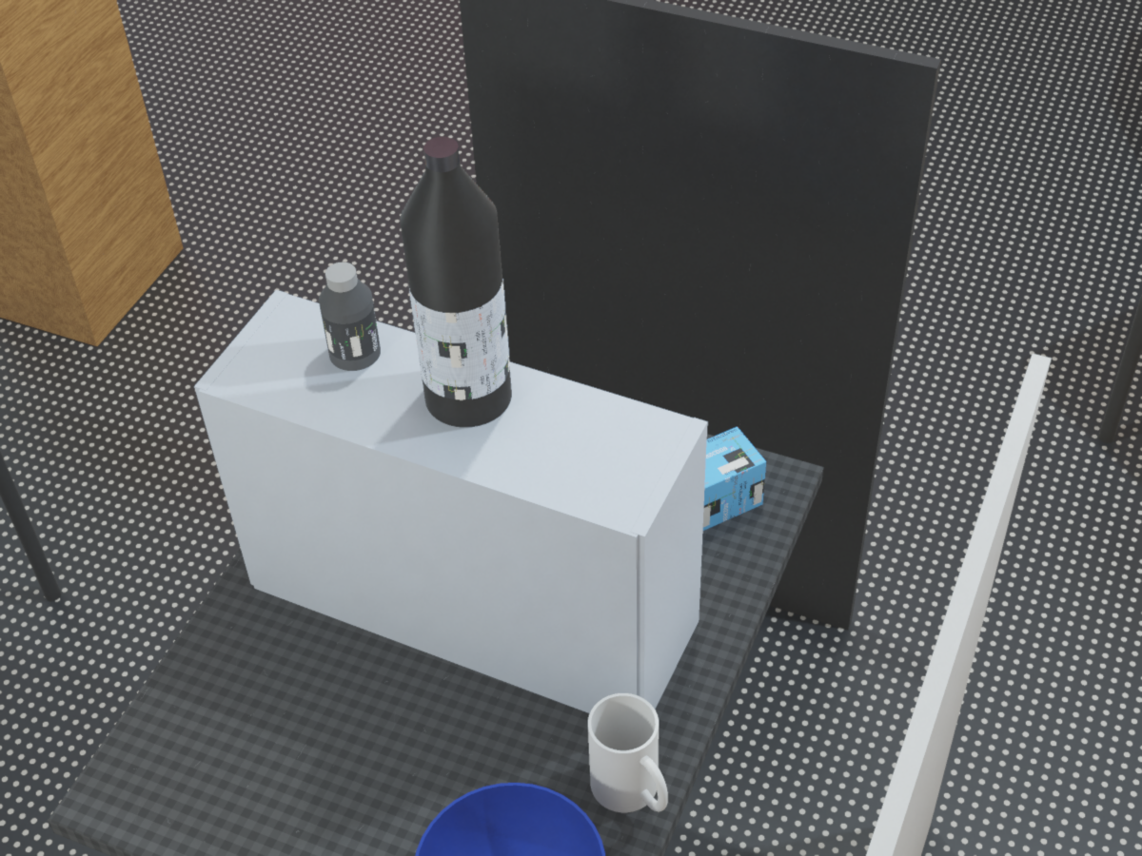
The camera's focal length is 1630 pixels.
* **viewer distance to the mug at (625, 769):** 163 centimetres.
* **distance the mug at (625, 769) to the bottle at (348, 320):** 53 centimetres.
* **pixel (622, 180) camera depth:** 223 centimetres.
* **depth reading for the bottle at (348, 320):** 162 centimetres.
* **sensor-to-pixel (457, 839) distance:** 164 centimetres.
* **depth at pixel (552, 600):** 165 centimetres.
